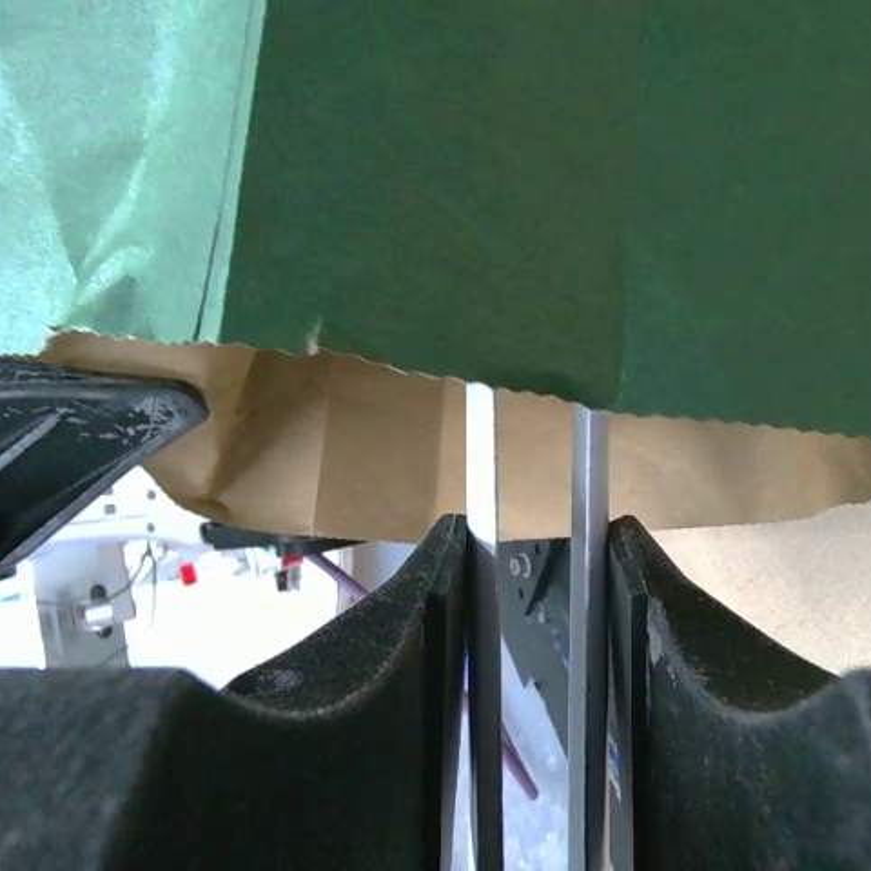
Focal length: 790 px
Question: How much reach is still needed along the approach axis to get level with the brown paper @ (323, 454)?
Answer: 6.8 cm

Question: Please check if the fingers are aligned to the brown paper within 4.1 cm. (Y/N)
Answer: N

